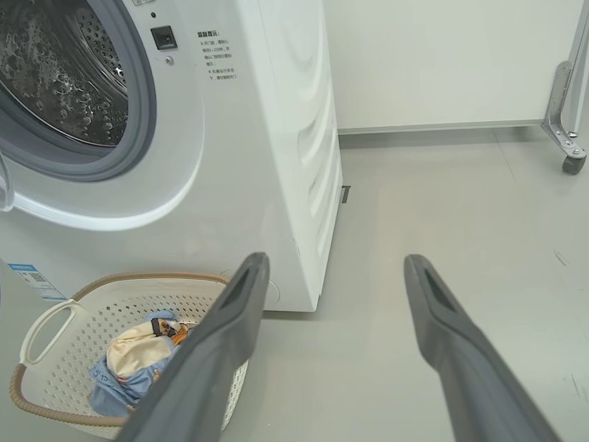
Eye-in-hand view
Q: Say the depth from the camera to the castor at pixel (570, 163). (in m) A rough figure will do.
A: 0.81
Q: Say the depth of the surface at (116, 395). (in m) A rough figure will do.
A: 0.48
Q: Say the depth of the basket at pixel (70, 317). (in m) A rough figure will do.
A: 0.55
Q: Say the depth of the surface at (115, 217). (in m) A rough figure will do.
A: 0.54
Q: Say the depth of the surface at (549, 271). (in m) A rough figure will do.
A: 0.60
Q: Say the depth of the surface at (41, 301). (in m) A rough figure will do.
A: 0.76
